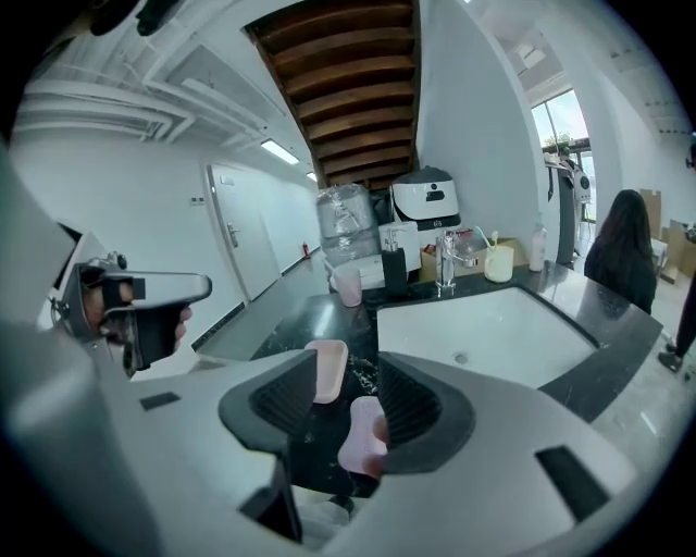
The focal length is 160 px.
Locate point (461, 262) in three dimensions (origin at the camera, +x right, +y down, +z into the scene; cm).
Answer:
(25.7, -2.1, 32.4)

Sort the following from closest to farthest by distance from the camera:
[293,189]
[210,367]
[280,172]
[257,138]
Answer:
[210,367] → [257,138] → [280,172] → [293,189]

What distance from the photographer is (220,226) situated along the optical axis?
5.735ft

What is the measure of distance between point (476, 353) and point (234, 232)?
2.582 m

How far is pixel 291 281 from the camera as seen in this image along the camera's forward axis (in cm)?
271.3

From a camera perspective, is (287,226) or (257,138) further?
(287,226)

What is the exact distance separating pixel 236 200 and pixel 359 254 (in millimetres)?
2043

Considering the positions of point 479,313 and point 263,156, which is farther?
point 263,156

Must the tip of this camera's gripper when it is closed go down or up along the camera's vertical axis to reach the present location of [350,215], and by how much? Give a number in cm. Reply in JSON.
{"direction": "up", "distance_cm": 53.6}

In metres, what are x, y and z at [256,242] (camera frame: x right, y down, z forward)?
(-1.464, -0.485, 2.410)

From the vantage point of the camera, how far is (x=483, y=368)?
196mm

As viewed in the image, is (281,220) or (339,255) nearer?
(339,255)

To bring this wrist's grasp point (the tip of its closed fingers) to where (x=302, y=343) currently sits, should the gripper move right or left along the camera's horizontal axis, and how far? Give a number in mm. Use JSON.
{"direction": "left", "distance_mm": 93}

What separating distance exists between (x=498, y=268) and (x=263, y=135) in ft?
9.561

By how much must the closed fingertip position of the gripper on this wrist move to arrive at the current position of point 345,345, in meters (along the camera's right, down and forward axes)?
(0.003, 0.087, 0.189)

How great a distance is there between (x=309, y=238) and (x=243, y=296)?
9.571 feet

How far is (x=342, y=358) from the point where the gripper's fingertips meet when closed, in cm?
18.9

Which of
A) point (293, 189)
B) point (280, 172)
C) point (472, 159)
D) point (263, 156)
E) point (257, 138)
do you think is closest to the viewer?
point (472, 159)

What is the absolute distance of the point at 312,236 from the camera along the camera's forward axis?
16.005 feet

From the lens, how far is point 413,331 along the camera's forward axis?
327 millimetres

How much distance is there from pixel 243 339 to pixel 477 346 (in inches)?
69.27

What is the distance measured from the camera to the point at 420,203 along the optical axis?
1.194 metres

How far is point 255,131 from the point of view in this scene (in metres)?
1.594

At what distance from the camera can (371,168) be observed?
2089mm

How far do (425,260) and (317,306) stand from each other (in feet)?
2.729

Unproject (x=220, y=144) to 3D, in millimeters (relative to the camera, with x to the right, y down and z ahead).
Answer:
(-1782, -1799, 1584)

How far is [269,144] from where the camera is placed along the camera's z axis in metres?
1.942
